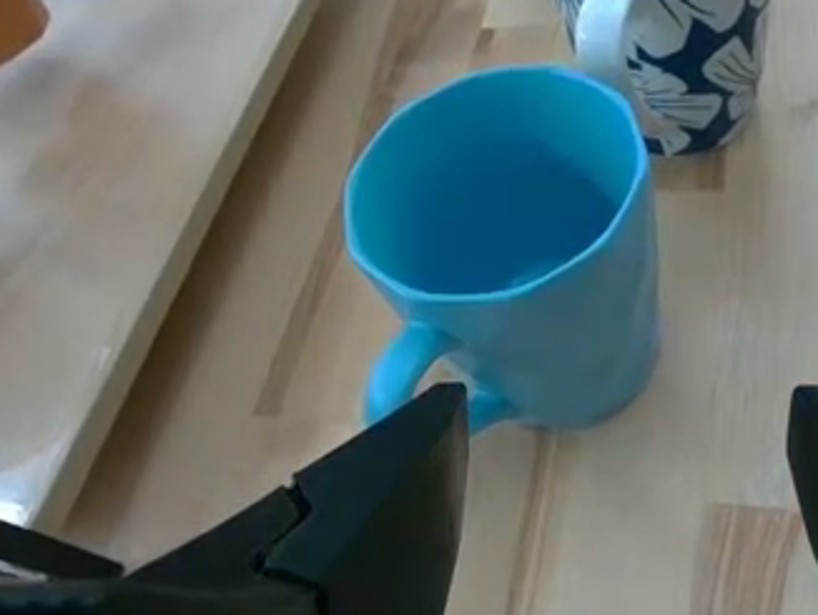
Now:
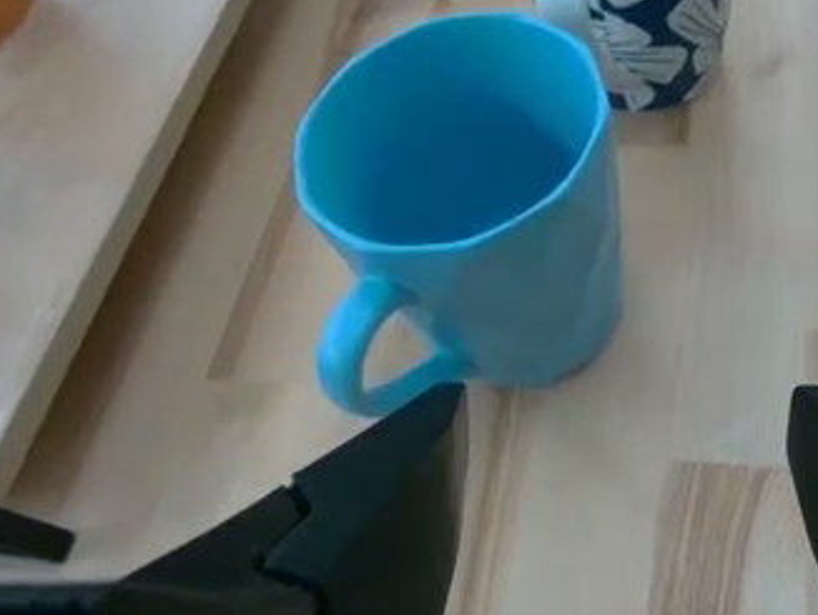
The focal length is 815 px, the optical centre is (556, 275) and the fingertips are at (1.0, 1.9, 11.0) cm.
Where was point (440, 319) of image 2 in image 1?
[483, 363]
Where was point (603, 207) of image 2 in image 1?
[642, 254]
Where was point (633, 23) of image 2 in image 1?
[670, 73]
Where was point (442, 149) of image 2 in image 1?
[485, 197]
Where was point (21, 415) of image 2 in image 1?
[77, 449]
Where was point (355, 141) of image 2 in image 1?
[401, 192]
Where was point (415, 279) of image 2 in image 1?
[460, 327]
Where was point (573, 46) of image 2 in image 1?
[612, 99]
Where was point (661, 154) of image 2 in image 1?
[696, 198]
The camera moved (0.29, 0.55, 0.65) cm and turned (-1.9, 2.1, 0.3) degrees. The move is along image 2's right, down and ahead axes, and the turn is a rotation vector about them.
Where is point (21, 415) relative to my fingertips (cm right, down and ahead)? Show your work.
Same point in image 1: (77, 449)
Lens distortion: small, but the parallax is too slight for a reliable depth
Depth by eye: about 26.4 cm
Right of the camera: about -17.5 cm
Down from the camera: about 4.6 cm
Offset = (right, down, depth) - fingertips = (-17.5, 4.6, 26.4) - (1.0, 1.9, 11.0) = (-18.5, 2.7, 15.4) cm
Between the fingers? no
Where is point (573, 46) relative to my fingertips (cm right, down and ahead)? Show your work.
Same point in image 1: (612, 99)
Lens distortion: small
Corrected for the turn = (612, 99) rotated by (1.9, -2.1, -0.3) degrees = (581, 71)
Parallax in y = 71 - 46 = 25 px
Pixels from centre = 71 - 275 = -204 px
Depth = (focal length * move down - pixels from centre * move ahead) / parallax = (815 * 0.55 - (-204) * 0.65) / 25 = (448.25 - (-132.6)) / 25 = 580.85 / 25 = 23.2 cm
Right of the camera = (x - centre x) * depth / focal length = (573 - 556) * 23.2 / 815 = 0.5 cm
Down from the camera = (y - centre y) * depth / focal length = (46 - 275) * 23.2 / 815 = -6.5 cm
Offset = (right, down, depth) - fingertips = (0.5, -6.5, 23.2) - (1.0, 1.9, 11.0) = (-0.5, -8.4, 12.2) cm
Between the fingers? no
